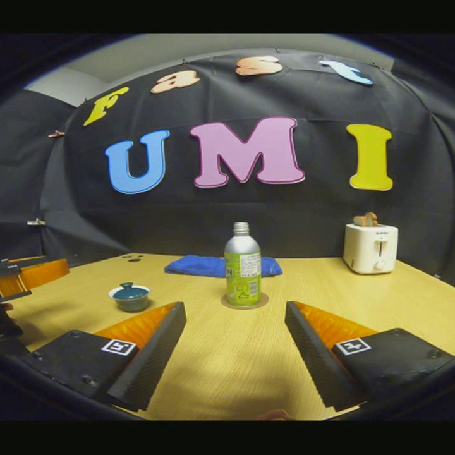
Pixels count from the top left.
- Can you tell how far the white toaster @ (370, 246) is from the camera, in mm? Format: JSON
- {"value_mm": 433}
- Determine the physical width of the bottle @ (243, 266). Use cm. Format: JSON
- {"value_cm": 6.1}
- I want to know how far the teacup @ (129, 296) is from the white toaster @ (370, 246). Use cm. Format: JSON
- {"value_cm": 54.7}
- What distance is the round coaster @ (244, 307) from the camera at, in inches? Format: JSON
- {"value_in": 14.0}
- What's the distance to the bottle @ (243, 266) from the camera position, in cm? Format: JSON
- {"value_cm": 33.9}
